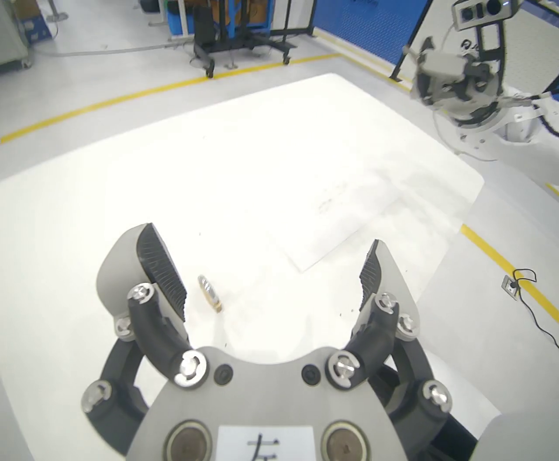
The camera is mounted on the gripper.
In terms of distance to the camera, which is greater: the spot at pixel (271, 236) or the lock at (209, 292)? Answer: the spot at pixel (271, 236)
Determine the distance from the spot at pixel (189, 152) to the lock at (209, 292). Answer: 29.9 centimeters
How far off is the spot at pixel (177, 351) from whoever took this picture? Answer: 6.2 centimeters
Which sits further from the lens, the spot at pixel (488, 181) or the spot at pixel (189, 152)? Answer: the spot at pixel (488, 181)
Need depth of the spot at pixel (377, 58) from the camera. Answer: 252.6 centimeters
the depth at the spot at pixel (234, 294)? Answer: 29.0 centimeters
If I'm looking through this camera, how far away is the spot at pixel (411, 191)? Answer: 45.6 centimeters
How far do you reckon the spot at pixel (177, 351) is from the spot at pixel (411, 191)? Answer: 53.5 centimeters
